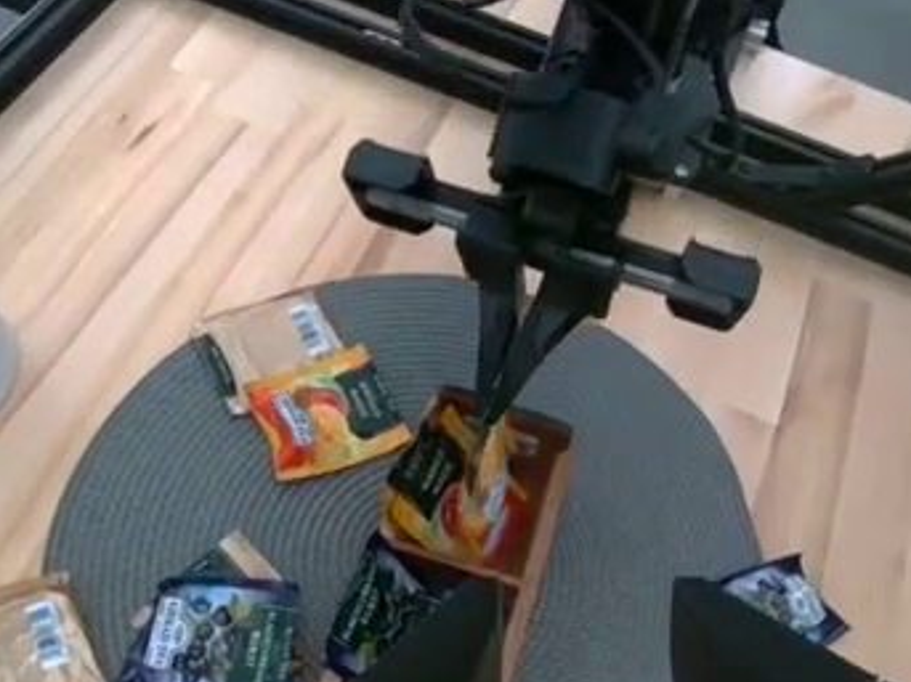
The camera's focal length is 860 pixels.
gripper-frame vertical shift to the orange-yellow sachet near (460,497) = 10 centimeters down
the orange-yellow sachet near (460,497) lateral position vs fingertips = 4 centimeters to the left
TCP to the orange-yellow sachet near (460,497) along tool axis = 29 centimeters
